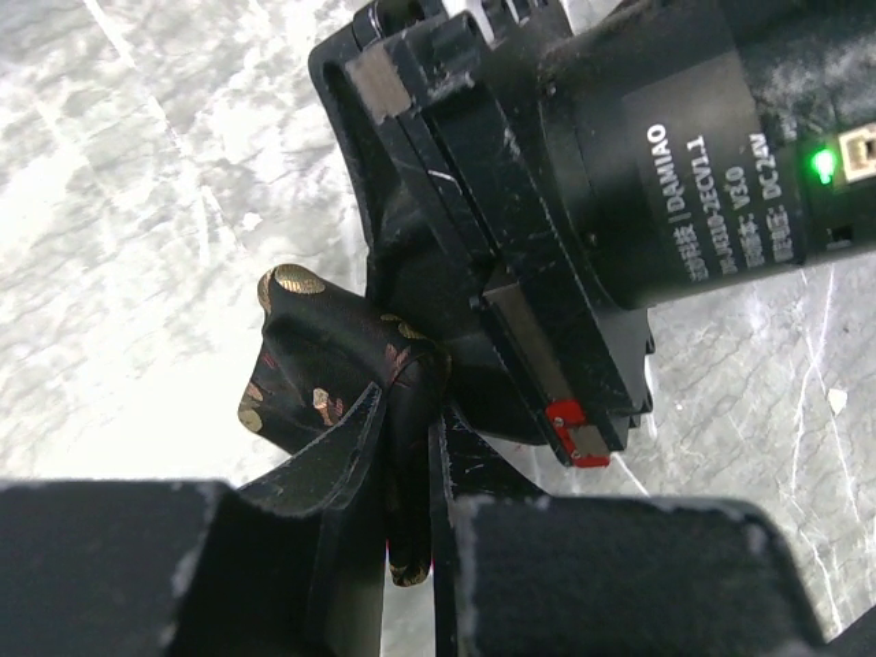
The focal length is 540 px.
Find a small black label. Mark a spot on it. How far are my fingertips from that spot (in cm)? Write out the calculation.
Where the fingertips would meet: pixel (414, 395), depth ≈ 14.9 cm
Small black label: pixel (722, 197), depth ≈ 8.2 cm
Ahead = object depth − fingertip depth = 8.2 − 14.9 = -6.7 cm
Right of the fingertips ≈ 5.0 cm
Down from the fingertips ≈ -3.8 cm
Straight-line distance = √(ahead² + right² + down²) = √((-6.7)² + 5.0² + (-3.8)²) = 9.2 cm
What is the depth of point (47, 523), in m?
0.03
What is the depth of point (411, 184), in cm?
10.0
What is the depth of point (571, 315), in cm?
9.3
